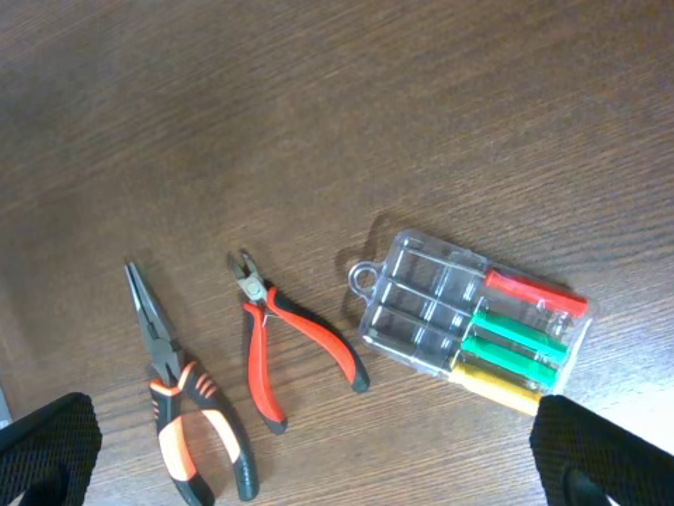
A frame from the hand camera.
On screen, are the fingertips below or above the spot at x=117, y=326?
Below.
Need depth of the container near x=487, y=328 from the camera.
253 mm.
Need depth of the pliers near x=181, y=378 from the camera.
283 mm.
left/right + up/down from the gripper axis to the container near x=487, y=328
Right: 96 mm, down: 73 mm.
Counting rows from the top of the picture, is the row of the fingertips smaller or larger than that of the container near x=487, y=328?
Larger.
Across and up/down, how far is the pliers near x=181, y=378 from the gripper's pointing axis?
Left: 83 mm, down: 119 mm.
